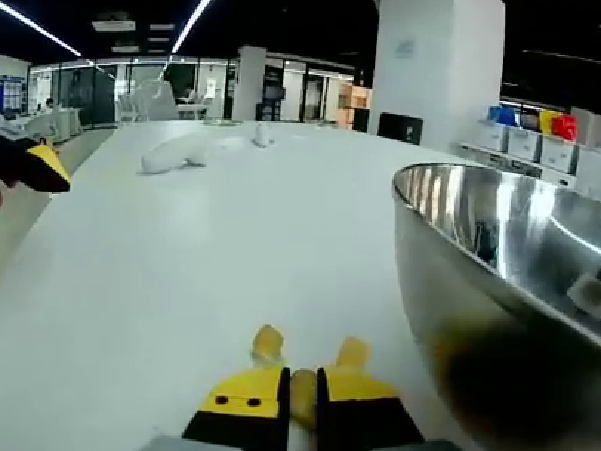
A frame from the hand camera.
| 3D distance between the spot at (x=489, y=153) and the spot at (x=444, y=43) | 43.4 inches. |
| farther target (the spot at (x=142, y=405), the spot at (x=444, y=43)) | The spot at (x=444, y=43). |
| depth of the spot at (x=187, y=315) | 6.3 inches. |
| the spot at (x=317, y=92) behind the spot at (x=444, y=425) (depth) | 218.2 inches. |
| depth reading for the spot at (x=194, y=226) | 10.7 inches. |
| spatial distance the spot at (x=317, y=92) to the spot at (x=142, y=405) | 242.4 inches. |
